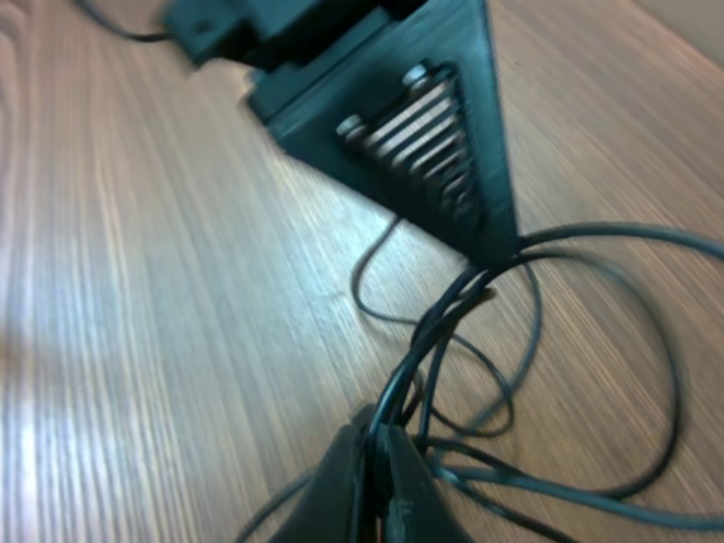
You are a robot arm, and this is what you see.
Which of the two, the spot at pixel (254, 451) or the spot at pixel (338, 477), is further from the camera?
the spot at pixel (254, 451)
Would you say the spot at pixel (109, 52) or the spot at pixel (530, 362) is farther from the camera?
the spot at pixel (109, 52)
Is the spot at pixel (671, 448) further away from the camera than the spot at pixel (516, 163)?
no
Give me the range from the camera to the spot at pixel (589, 477).
272 mm
Could you tell me how far apart the spot at pixel (671, 448) and the spot at pixel (589, 477) really are?
51 mm
Estimate the true distance between the spot at pixel (530, 362) and the spot at pixel (516, 163).
164 mm
